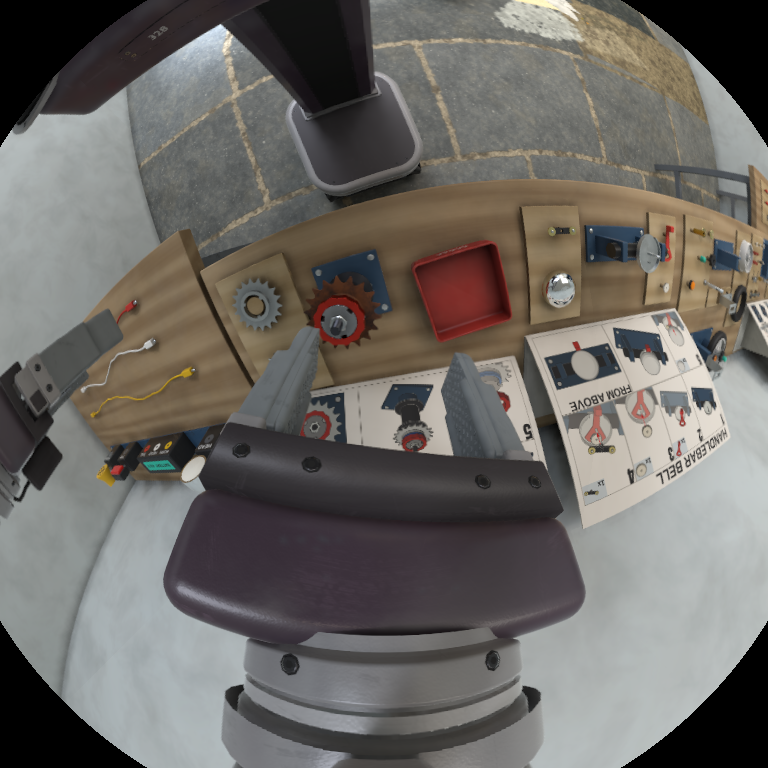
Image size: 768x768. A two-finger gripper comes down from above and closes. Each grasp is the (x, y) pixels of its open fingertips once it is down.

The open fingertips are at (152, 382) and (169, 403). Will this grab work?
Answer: No

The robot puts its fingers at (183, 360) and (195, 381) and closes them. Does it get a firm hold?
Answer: Yes

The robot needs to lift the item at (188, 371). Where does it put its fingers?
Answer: [[179, 359], [191, 383]]

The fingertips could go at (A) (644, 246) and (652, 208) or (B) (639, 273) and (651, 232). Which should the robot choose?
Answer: B

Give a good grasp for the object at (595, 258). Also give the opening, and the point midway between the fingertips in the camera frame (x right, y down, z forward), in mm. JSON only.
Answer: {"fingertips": [[644, 277], [645, 226]], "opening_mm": 78, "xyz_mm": [381, -191, 229]}

